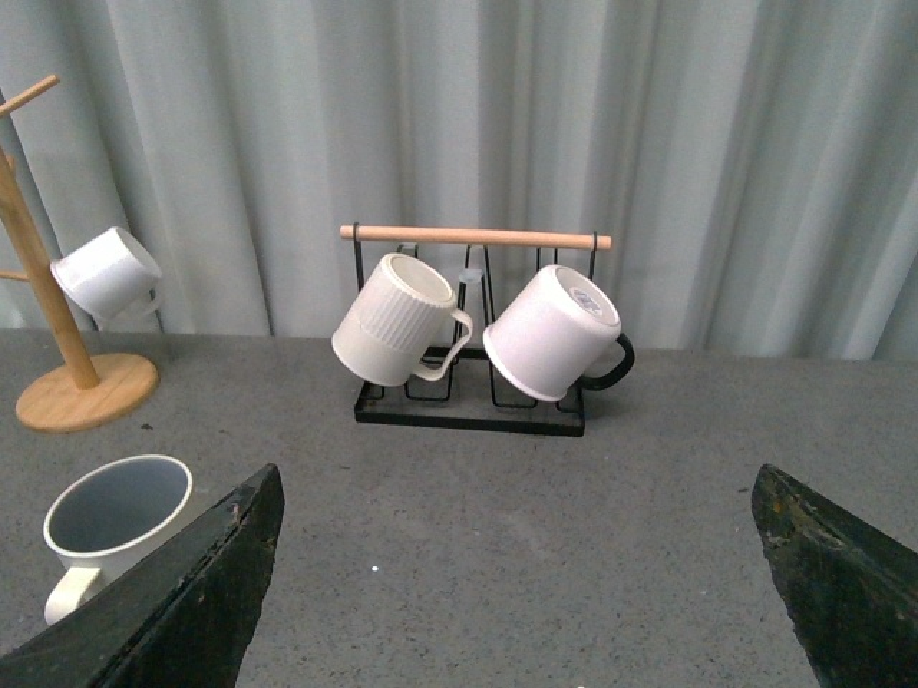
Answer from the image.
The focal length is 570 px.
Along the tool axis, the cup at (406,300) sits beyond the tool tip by 14 inches.
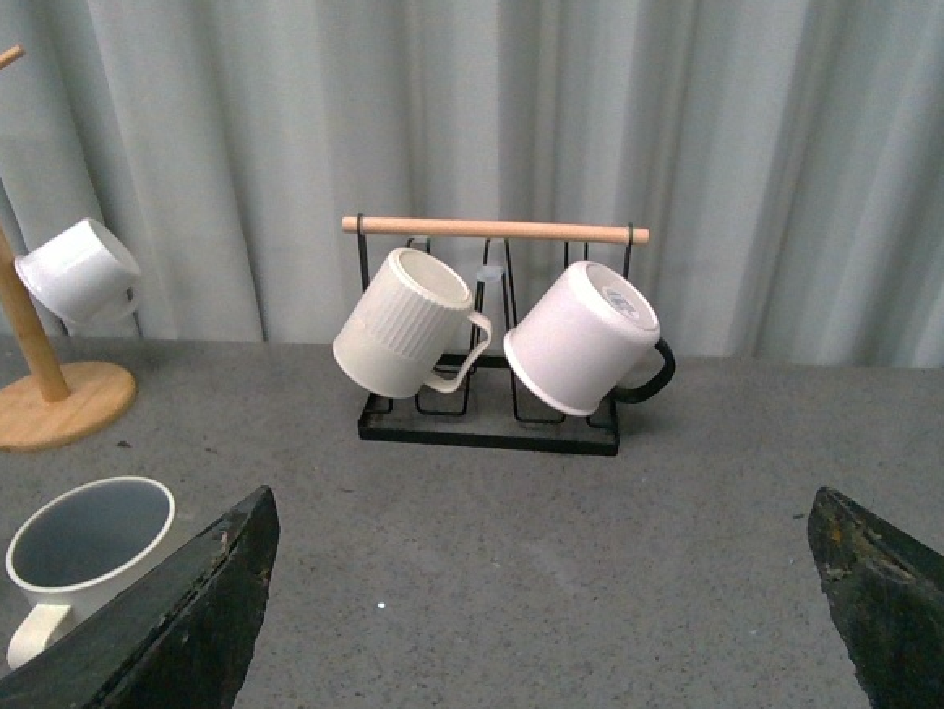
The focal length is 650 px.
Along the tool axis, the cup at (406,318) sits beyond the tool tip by 14 inches.
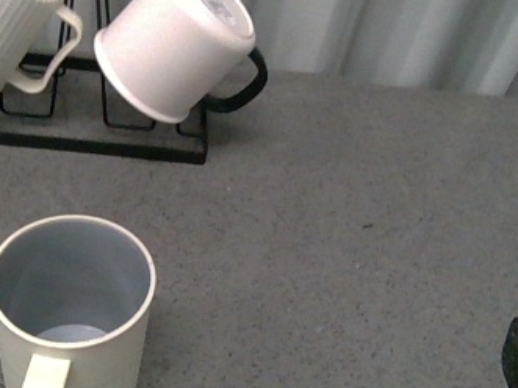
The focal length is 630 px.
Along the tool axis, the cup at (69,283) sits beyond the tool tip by 8 inches.
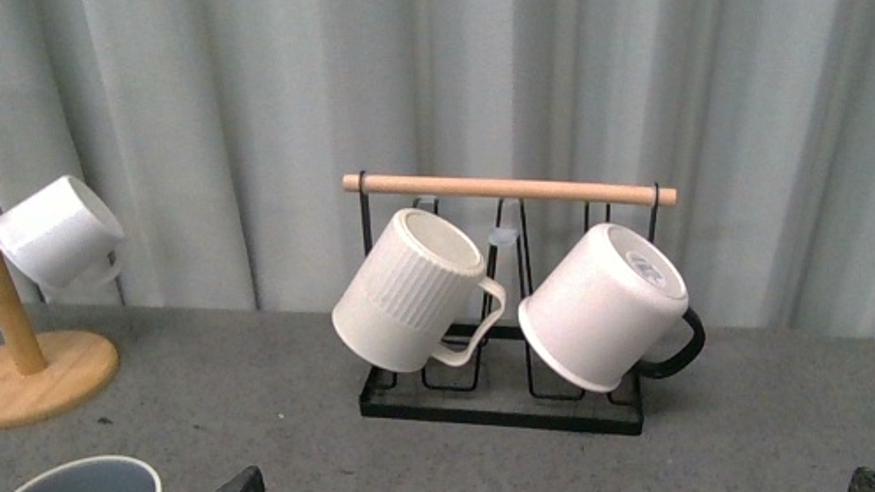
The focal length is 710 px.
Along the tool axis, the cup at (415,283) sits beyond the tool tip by 14 inches.
